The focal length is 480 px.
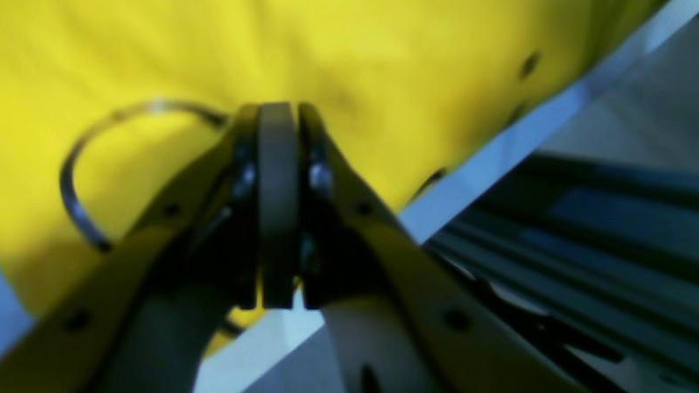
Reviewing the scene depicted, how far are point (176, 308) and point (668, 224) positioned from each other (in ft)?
0.617

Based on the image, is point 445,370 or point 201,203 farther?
point 201,203

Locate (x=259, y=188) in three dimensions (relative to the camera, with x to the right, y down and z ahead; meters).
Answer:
(-0.018, -0.002, 0.095)

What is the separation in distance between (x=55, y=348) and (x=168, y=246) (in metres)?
0.023

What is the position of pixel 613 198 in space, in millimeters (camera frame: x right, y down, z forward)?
(107, 0, 217)

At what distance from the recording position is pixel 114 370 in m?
0.055

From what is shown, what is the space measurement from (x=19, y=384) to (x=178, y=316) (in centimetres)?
3.0

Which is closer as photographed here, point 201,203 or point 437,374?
point 437,374

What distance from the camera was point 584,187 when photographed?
0.228 m

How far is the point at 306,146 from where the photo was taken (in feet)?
0.328

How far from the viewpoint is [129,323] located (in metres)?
0.060

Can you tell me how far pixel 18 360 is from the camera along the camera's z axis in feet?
0.172

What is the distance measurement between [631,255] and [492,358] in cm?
16.1

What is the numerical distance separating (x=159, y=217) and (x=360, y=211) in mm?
36

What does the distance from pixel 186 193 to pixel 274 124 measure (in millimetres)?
27

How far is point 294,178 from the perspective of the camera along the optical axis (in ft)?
0.317

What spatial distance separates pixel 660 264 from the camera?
19.1 cm

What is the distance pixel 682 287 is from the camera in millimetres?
184

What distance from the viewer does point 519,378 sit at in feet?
0.199

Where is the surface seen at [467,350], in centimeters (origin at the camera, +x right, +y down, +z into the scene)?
(1.4, 1.9, 6.3)
